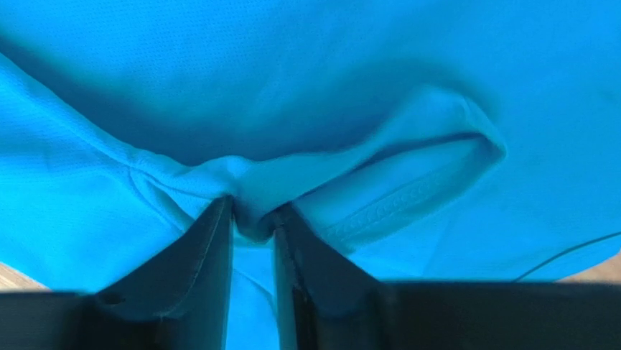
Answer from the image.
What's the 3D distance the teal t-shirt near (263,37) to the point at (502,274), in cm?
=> About 16.9 centimetres.
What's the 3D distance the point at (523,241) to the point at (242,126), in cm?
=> About 14.9 centimetres.
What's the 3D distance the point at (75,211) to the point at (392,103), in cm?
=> About 14.9 centimetres.
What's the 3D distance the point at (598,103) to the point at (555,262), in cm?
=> About 8.3 centimetres.
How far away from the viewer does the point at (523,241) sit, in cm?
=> About 24.0 centimetres.
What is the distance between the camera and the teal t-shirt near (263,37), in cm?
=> About 18.3 centimetres.
